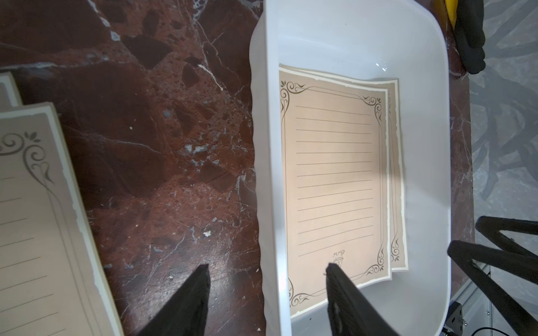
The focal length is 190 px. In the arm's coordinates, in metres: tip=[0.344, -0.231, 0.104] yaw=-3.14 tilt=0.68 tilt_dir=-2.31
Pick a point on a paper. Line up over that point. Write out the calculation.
Paper: pixel (333, 116)
Spot straight below the gripper: (221, 227)
Offset right in the image ≈ 0.135 m
Offset up in the image ≈ 0.112 m
Image right, in the arm's axes = (cos(yaw), sin(yaw)) = (cos(-3.14), sin(-3.14)) = (-1.000, -0.002)
Image up, in the arm's axes = (-sin(yaw), cos(yaw)) = (0.002, -1.000)
Move = offset right * image right + offset up * image up = 0.135 * (-1.000, -0.002) + 0.112 * (0.002, -1.000) = (-0.135, -0.112) m
Target = tip + move = (0.344, -0.231) + (-0.135, -0.112) = (0.209, -0.343) m
Distance to move = sqrt((-0.135)^2 + (-0.112)^2) = 0.175 m
Lined up to begin with (within 0.02 m)? 0.175 >= 0.02, so no
